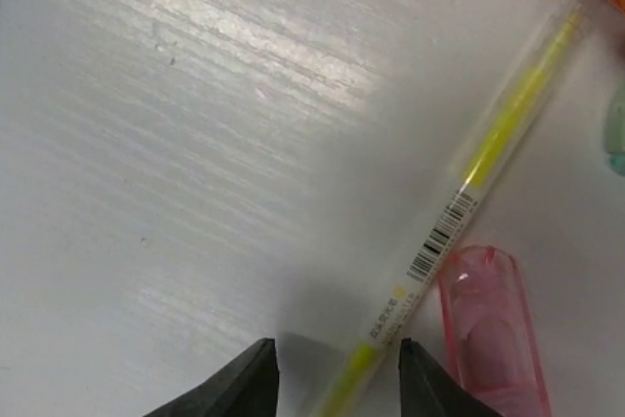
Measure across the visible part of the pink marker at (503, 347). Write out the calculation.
Physical span ≈ 2.4 cm
Edge pixels: (447, 360), (535, 340)
Apparent span = sqrt((535 - 447)^2 + (360 - 340)^2) = 90 px
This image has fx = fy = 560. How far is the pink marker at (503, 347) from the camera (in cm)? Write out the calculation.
Depth = focal length * physical span / apparent span = 560 * 2.4 / 90 = 14.9 cm
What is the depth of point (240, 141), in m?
0.142
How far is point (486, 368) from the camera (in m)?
0.145
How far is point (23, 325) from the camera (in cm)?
15.8
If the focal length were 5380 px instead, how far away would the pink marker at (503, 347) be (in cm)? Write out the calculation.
Depth = focal length * physical span / apparent span = 5380 * 2.4 / 90 = 143.5 cm
